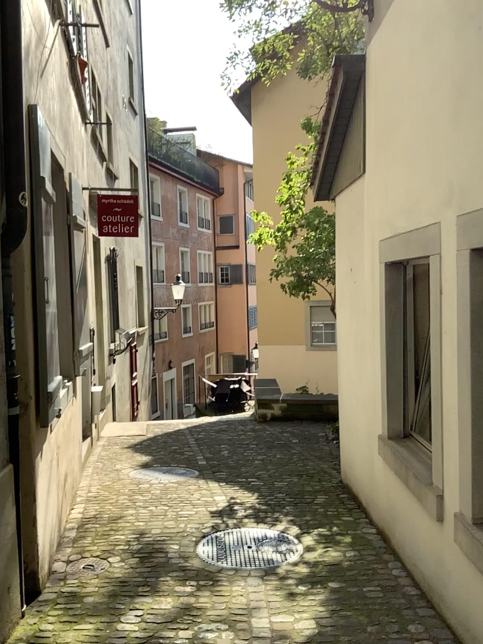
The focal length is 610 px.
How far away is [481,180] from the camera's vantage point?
238cm

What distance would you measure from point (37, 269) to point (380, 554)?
274 centimetres

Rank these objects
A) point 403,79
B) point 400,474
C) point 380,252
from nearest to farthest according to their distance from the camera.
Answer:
1. point 403,79
2. point 400,474
3. point 380,252

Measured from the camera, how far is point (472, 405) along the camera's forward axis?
2.58 metres

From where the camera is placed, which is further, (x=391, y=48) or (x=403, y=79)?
(x=391, y=48)

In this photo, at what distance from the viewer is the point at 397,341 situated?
4198 millimetres

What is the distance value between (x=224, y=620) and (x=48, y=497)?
150cm

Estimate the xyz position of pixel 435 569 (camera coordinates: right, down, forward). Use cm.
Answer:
(98, 125, 310)

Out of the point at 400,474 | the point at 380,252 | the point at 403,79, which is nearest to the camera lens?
the point at 403,79

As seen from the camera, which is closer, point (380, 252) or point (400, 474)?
point (400, 474)

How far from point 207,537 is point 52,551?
3.45ft

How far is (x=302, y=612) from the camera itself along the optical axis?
311 centimetres

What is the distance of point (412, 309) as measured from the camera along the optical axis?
412 cm

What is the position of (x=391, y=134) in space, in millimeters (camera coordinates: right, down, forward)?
(918, -1146, 3761)

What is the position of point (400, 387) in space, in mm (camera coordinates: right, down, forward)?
(1087, 450, 4210)

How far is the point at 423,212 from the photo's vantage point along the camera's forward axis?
313 centimetres

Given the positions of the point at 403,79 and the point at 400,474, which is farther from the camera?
the point at 400,474

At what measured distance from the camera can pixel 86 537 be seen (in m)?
4.39

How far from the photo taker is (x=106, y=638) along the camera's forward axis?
284cm

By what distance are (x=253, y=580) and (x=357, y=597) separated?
24.2 inches

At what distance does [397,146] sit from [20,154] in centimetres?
211

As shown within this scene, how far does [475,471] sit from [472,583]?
472 millimetres

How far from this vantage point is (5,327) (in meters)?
3.12
